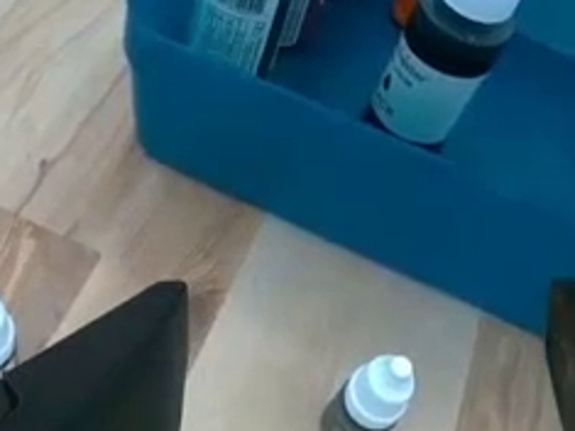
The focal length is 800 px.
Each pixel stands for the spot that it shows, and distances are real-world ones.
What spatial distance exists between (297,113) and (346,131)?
1.6cm

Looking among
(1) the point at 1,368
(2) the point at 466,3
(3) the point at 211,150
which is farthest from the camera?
(3) the point at 211,150

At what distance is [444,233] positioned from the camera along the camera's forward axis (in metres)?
0.272

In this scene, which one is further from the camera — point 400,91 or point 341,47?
point 341,47

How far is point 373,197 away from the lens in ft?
0.885

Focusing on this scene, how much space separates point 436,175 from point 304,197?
54mm

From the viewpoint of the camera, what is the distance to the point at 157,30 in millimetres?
274

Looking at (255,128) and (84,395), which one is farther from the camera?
(255,128)

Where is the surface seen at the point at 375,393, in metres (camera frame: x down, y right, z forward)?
(0.051, 0.026, 0.230)

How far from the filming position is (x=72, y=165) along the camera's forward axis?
0.957 ft

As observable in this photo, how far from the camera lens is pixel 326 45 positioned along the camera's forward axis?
0.362m

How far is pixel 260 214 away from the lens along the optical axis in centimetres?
30.0

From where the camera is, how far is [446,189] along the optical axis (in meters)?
0.253

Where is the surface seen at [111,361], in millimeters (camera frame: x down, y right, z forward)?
(14, -18, 80)

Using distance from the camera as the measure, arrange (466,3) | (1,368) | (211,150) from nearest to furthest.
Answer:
(1,368) < (466,3) < (211,150)

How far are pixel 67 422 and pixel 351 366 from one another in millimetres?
212

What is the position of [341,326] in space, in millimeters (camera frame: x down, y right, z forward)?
(39, 19, 281)

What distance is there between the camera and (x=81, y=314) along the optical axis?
0.260 m

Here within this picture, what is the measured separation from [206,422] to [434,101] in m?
0.135

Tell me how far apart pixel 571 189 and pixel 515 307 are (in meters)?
0.086

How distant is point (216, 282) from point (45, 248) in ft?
0.194

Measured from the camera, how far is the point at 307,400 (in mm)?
262

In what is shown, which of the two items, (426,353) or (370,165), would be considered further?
(426,353)
